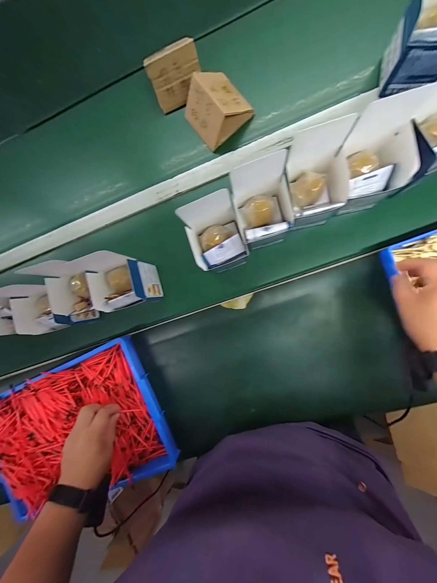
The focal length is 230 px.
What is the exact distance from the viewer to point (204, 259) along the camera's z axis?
41.4 cm

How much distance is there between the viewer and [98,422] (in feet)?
1.373

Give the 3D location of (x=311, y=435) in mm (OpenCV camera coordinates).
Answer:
(176, 272, 431)

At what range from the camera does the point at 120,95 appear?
948mm

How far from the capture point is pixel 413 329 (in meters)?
0.307

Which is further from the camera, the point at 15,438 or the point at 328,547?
the point at 15,438

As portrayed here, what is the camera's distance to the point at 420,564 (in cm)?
14.0

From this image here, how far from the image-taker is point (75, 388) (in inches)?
19.09

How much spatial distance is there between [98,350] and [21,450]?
0.250 meters

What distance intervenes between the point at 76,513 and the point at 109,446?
0.295ft

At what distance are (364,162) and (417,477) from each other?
82.4cm

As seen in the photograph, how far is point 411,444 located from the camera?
0.647m

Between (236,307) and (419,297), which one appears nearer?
(419,297)

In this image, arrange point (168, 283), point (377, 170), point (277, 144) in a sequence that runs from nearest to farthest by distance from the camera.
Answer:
point (377, 170), point (277, 144), point (168, 283)

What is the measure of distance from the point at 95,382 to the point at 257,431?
1.151ft

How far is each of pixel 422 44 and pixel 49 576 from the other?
951 millimetres

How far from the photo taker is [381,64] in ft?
1.420

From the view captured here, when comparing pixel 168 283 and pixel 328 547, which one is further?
pixel 168 283

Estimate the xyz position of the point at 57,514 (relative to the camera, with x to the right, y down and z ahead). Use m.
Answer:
(-0.247, 0.341, 0.348)

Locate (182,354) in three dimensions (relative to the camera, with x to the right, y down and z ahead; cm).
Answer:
(-8.2, 14.3, 52.0)

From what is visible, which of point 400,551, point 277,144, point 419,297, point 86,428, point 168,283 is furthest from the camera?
point 168,283

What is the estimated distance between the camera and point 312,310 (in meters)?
0.470

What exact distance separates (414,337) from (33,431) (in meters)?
0.710
